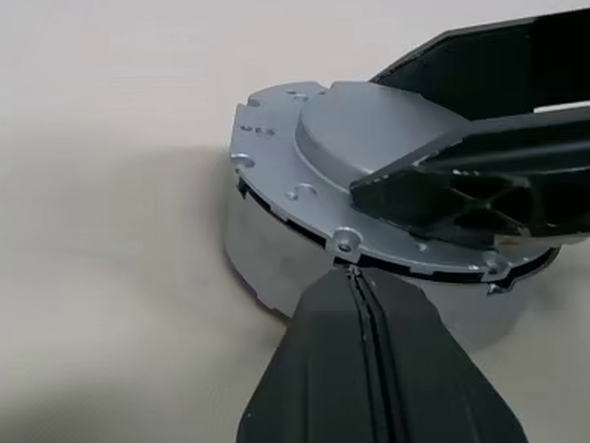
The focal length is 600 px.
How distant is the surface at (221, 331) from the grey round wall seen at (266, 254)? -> About 25 mm apart.
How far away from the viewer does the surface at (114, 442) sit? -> Maybe 121 mm.
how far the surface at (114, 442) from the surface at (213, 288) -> I'd say 53 mm.
